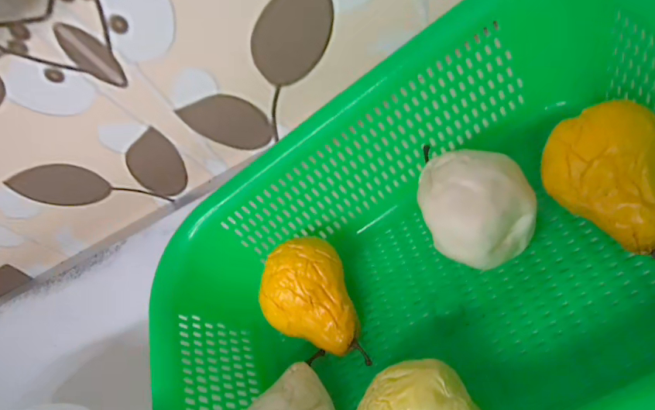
distance from the spot at (73, 336) to the spot at (44, 77)?
A. 60.4cm B. 27.8cm C. 286.0cm D. 131.5cm
B

For this image, is the spot at (311, 173) less than 20cm away from the camera?
A. No B. Yes
A

Camera-to-spot at (73, 336) range?
A. 59.3cm B. 119.0cm
A

What's the distance from my viewpoint to the spot at (231, 219)?
A. 82.3cm B. 58.0cm C. 40.9cm
C

the depth at the spot at (44, 77)?
A. 105.2cm B. 22.1cm C. 229.5cm D. 48.2cm
D

